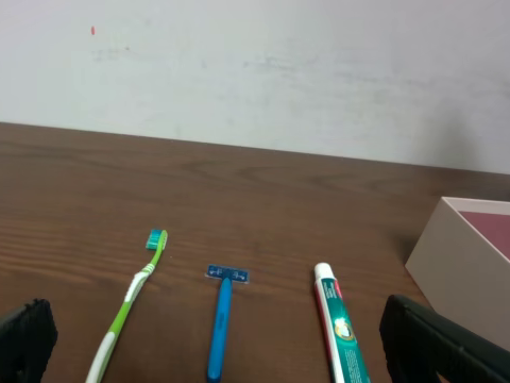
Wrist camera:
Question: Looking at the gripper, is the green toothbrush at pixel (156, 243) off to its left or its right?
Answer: The green toothbrush at pixel (156, 243)? left.

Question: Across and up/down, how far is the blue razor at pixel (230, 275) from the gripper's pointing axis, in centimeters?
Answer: Move 1.9 centimeters to the right and 14.5 centimeters down.

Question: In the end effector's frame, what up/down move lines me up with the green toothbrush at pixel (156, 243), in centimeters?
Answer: It's 13.4 centimeters down.

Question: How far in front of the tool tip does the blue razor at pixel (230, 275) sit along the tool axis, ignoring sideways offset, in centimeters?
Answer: Looks like 19.3 centimeters.

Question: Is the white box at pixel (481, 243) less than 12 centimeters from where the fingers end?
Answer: Nope

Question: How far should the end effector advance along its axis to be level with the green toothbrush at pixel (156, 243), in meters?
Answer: 0.230 meters from the fingertips.

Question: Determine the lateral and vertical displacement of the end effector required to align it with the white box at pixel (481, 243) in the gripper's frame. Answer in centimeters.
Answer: The in-plane displacement from the gripper axis to the white box at pixel (481, 243) amounts to 22.2 centimeters to the right and 8.7 centimeters down.

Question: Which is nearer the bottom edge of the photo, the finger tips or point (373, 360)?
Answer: Point (373, 360) is closer to the bottom edge than the finger tips.

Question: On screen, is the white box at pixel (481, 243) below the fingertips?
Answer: Nope.

